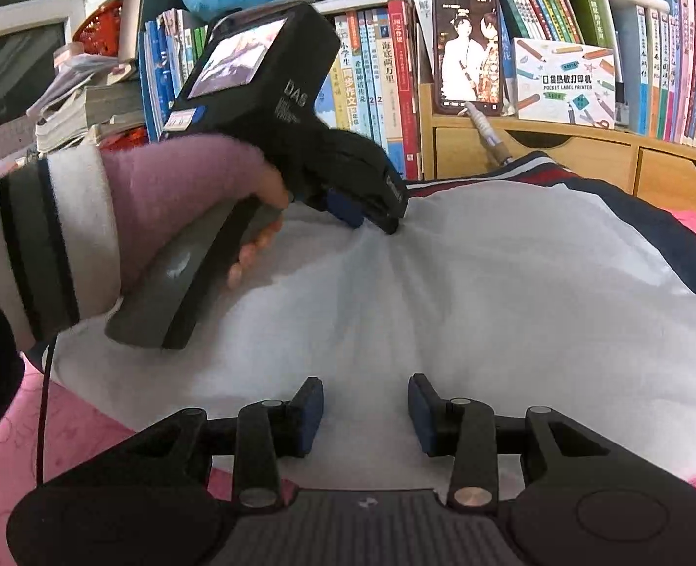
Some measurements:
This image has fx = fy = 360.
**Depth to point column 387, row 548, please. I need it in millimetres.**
43 mm

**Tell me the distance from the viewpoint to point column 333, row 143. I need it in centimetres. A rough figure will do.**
19 cm

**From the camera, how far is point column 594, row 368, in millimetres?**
117 mm

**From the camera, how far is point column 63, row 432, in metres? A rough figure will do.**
0.15 m

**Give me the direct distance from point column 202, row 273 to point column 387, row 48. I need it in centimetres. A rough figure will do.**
35 cm

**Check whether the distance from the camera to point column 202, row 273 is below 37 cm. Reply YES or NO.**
YES

